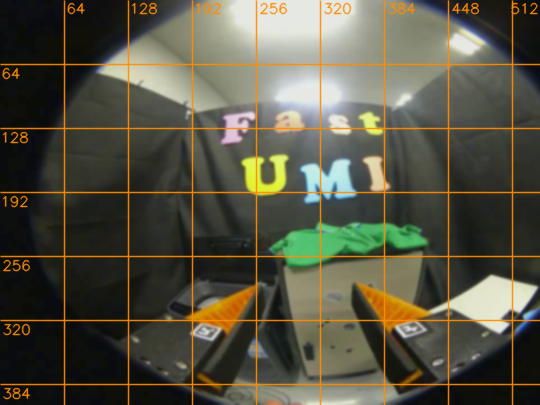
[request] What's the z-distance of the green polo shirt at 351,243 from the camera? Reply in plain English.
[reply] I'd say 38.9cm.
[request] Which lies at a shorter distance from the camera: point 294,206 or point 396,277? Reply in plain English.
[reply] Point 396,277, it seems.
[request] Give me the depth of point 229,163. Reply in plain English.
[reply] I'd say 125.7cm.
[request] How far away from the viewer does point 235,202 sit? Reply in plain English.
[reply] I'd say 121.9cm.
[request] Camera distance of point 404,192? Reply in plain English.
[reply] The camera is 103.1cm from point 404,192.
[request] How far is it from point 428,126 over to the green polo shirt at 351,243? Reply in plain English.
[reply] I'd say 116.5cm.
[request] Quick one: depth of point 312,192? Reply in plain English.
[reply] Point 312,192 sits about 118.3cm away.
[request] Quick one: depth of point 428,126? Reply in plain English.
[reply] It's about 77.9cm away.
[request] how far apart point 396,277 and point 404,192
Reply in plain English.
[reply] About 97.9cm, straight-line.
